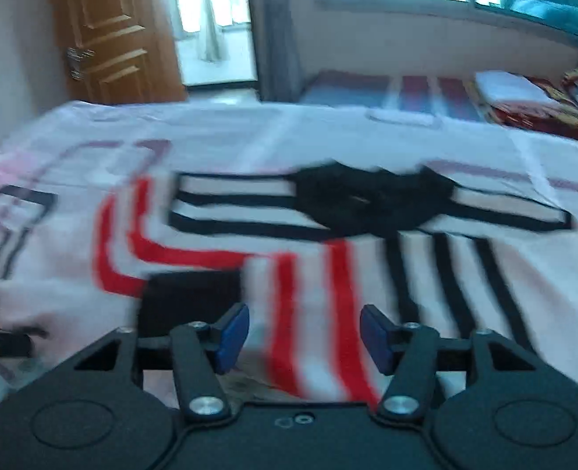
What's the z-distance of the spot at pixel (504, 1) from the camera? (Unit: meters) 1.898
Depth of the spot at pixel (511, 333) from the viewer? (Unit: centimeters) 16.3
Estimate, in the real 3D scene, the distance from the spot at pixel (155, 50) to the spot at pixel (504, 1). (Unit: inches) 115.5
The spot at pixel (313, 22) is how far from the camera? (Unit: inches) 61.5
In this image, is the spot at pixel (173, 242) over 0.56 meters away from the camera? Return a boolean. False
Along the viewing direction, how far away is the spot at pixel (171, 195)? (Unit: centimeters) 31.3
